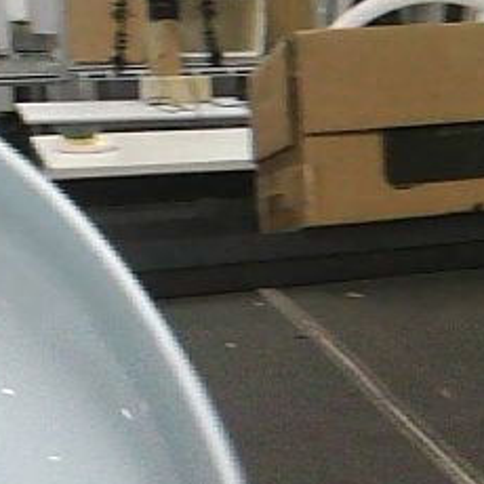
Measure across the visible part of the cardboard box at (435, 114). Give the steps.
True span ≈ 25.4 cm
Opposite edges: (427, 26), (445, 212)
Apparent span = sqrt((445 - 427)^2 + (212 - 26)^2) = 187 px
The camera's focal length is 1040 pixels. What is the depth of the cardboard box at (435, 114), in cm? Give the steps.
Distance from the camera = focal length * true span / apparent span = 1040 * 25.4 / 187 = 141.3 cm
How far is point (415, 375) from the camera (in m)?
1.147
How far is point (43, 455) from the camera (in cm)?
16.6
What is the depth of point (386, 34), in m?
1.425
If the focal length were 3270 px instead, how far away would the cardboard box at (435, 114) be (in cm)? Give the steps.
Distance from the camera = focal length * true span / apparent span = 3270 * 25.4 / 187 = 444.2 cm
